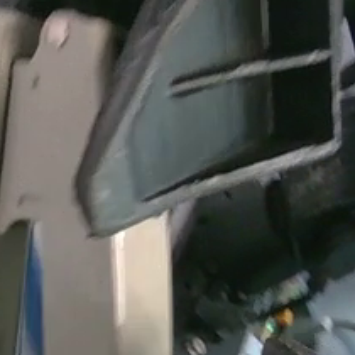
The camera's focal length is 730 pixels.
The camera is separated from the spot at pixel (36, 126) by 0.162 metres.
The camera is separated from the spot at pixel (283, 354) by 0.139 metres.
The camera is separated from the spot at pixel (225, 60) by 0.179 metres.
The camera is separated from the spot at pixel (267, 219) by 0.443 metres.
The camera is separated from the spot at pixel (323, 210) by 0.409 metres.
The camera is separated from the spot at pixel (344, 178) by 0.406 metres.
